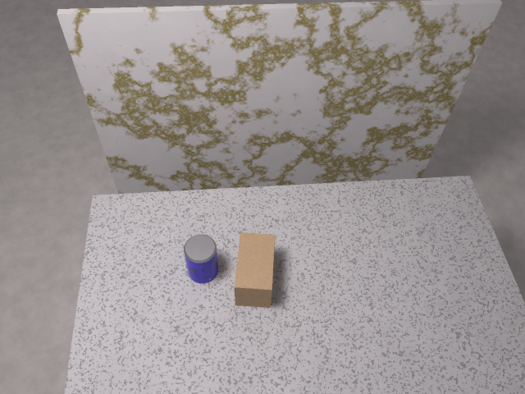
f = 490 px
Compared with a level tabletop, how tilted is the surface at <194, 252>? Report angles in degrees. 0°
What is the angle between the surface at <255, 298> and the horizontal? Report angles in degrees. 90°
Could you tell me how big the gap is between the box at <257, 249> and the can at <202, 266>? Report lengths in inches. 1.9 inches
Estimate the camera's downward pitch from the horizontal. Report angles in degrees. 54°
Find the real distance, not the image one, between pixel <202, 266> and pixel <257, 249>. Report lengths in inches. 5.1 inches
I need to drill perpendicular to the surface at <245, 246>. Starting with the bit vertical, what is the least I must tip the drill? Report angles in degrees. 0°
